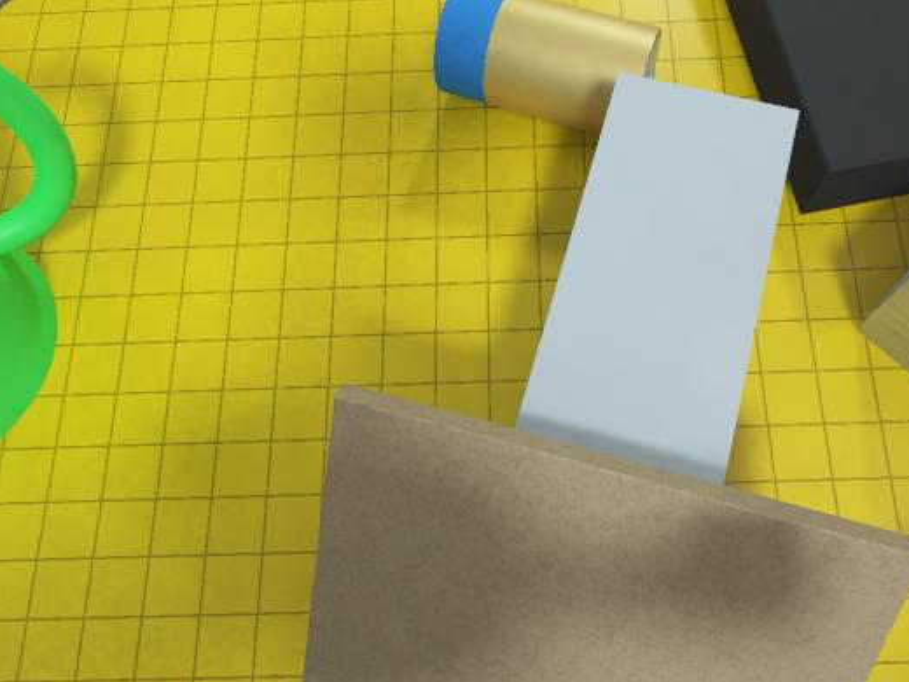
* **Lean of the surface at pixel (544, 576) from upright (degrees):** 50
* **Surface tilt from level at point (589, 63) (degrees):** 30
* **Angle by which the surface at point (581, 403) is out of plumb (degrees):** 90
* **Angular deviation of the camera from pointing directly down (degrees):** 21
